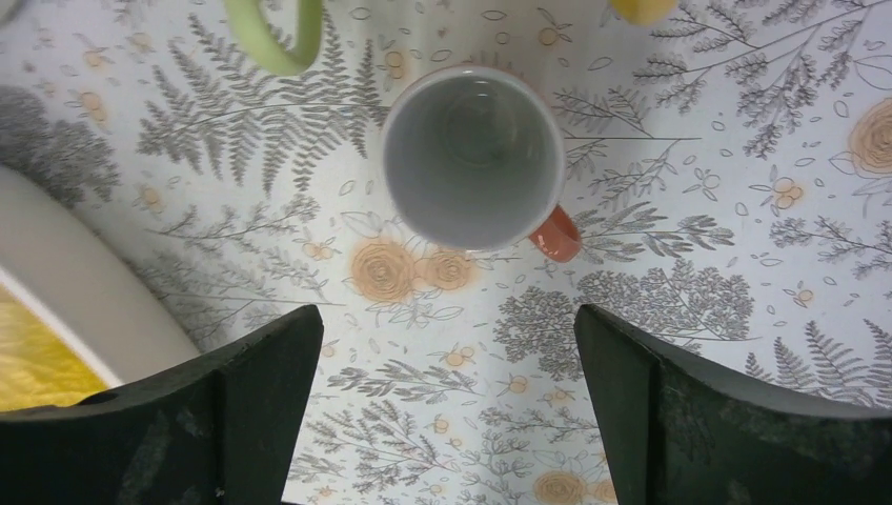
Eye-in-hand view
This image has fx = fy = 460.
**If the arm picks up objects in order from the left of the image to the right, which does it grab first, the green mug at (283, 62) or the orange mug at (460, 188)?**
The green mug

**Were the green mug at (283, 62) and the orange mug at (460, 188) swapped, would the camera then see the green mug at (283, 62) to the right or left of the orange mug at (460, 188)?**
Right

